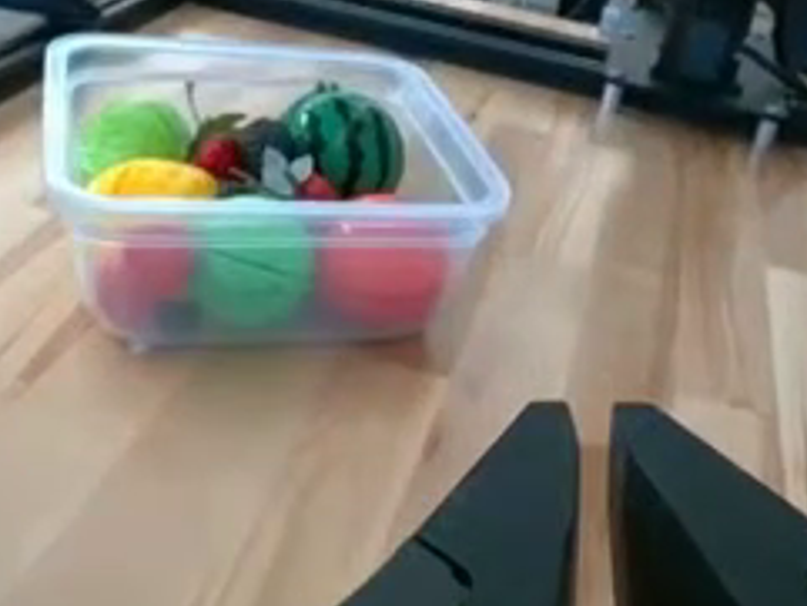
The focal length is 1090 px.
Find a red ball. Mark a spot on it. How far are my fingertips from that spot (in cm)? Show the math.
Where the fingertips would meet: pixel (611, 460), depth ≈ 11.0 cm
Red ball: pixel (380, 259), depth ≈ 39.8 cm
Forward = object depth − fingertip depth = 39.8 − 11.0 = 28.8 cm
Right of the fingertips ≈ -5.8 cm
Down from the fingertips ≈ -2.3 cm
Straight-line distance = √(forward² + right² + down²) = √(28.8² + (-5.8)² + (-2.3)²) = 29.5 cm
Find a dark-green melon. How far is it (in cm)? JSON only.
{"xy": [343, 125], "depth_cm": 47.8}
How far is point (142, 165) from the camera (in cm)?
43.3
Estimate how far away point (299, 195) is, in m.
0.441
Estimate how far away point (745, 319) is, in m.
0.506
